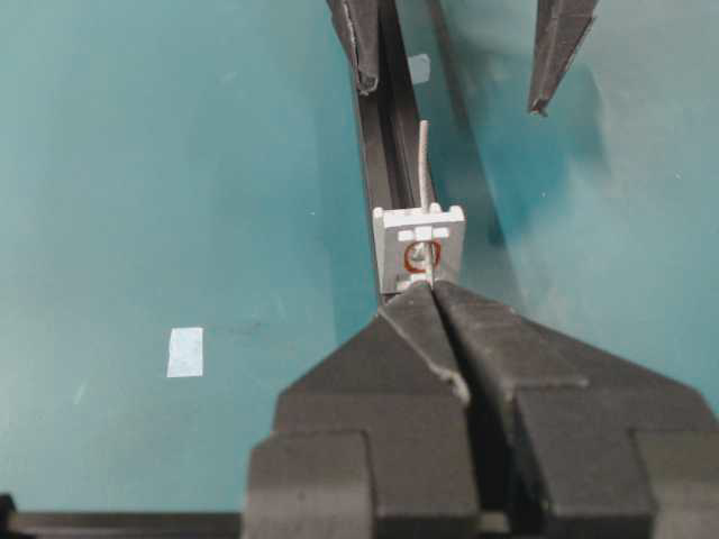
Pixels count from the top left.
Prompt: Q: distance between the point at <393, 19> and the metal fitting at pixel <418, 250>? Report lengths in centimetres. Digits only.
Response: 12.9

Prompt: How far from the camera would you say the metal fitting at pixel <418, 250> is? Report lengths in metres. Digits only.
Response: 0.178

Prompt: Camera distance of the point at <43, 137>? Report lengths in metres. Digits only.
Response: 0.290

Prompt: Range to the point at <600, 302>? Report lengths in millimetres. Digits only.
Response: 234

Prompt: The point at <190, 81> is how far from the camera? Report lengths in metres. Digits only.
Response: 0.310

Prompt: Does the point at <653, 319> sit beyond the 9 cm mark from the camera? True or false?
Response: true

